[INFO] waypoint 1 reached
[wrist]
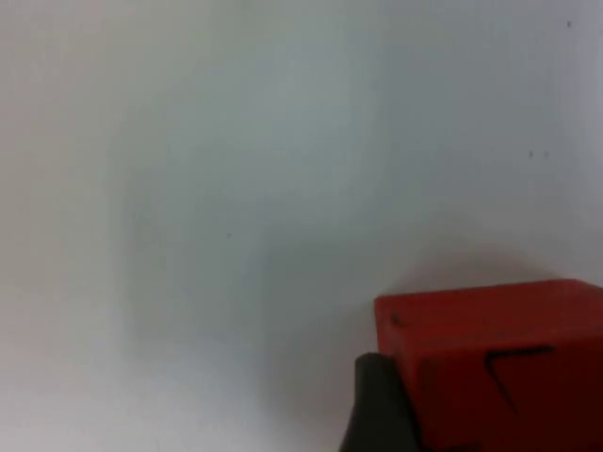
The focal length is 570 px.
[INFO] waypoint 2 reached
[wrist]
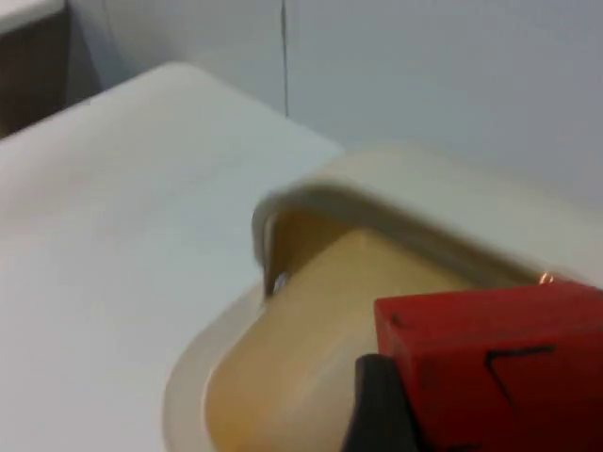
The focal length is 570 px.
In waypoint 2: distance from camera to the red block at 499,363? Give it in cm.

Seen from the camera, the red block at 499,363 lies at a depth of 9.4 cm.

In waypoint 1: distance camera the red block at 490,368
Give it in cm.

In camera coordinates, the red block at 490,368 has a depth of 9.5 cm.

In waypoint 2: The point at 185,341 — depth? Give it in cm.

The point at 185,341 appears at a camera distance of 50.8 cm.

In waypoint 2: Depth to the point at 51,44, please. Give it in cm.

The range from the camera to the point at 51,44 is 99.9 cm.

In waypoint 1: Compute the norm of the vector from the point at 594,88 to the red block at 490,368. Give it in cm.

The estimated distance from the red block at 490,368 to the point at 594,88 is 8.9 cm.

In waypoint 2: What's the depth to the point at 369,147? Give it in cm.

Along the camera's viewing axis, the point at 369,147 is 66.8 cm out.

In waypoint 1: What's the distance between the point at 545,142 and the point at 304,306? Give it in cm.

The point at 304,306 lies at a distance from the point at 545,142 of about 7.4 cm.

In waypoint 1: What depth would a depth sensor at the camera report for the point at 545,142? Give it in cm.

Along the camera's viewing axis, the point at 545,142 is 14.7 cm out.

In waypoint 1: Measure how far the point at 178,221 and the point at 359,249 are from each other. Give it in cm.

Measured in 3D, the distance from the point at 178,221 to the point at 359,249 is 4.7 cm.

